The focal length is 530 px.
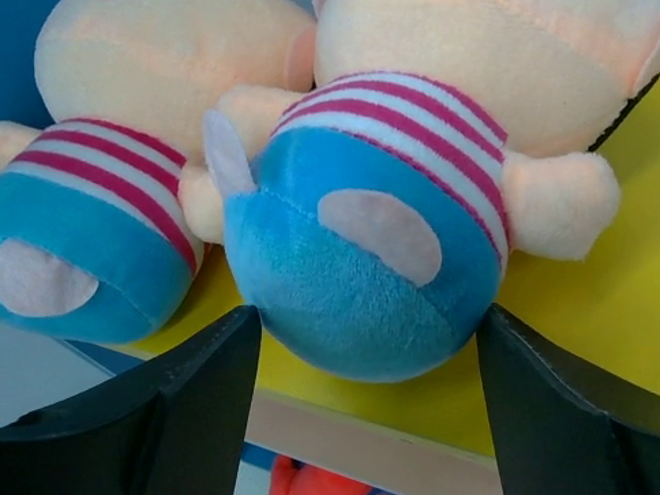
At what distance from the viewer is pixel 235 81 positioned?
192 millimetres

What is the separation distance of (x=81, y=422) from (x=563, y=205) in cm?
11.6

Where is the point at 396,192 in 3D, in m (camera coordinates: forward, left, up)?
(0.120, -0.015, 0.012)

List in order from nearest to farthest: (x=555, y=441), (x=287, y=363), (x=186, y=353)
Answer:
(x=555, y=441) → (x=186, y=353) → (x=287, y=363)

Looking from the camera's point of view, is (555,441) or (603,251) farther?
(603,251)

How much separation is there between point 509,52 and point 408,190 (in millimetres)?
57

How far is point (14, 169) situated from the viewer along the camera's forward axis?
186mm

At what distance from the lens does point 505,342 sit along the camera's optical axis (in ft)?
0.390

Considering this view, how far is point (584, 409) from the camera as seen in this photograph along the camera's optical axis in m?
0.075

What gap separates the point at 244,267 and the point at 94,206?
71 mm

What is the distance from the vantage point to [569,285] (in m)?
0.184

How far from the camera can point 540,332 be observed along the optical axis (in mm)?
178

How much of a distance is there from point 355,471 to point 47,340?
30.3cm

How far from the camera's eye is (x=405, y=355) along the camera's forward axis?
131 mm

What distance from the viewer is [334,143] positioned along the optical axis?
0.410 ft

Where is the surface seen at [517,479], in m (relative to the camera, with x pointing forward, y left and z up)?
(0.110, -0.040, -0.049)

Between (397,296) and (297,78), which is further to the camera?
(297,78)

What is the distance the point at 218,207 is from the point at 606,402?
136 mm

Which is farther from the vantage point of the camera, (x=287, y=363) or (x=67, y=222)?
(x=287, y=363)

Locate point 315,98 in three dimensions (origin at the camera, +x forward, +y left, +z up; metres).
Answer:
(0.140, 0.004, 0.039)

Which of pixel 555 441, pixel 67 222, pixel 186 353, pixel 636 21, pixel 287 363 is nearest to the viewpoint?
pixel 555 441

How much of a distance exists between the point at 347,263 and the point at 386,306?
0.54 inches

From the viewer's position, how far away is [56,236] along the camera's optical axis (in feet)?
0.566
